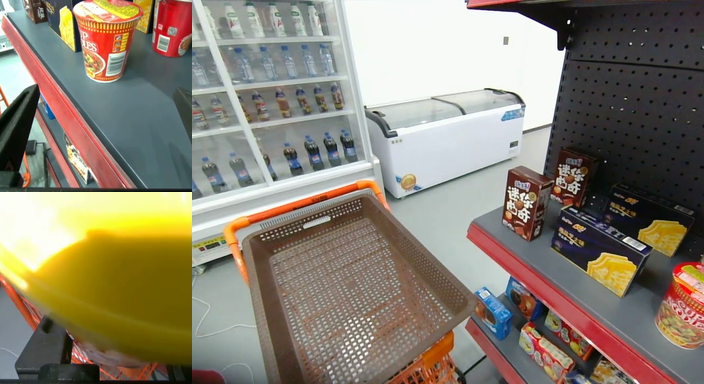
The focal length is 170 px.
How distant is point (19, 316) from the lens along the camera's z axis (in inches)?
55.23

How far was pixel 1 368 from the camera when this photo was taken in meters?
1.14

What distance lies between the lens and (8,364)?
3.752 ft

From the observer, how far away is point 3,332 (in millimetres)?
1318

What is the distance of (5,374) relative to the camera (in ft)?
3.64

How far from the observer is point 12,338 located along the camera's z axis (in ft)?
4.19

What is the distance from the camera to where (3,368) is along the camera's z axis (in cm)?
113.4

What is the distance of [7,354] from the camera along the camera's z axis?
1192mm
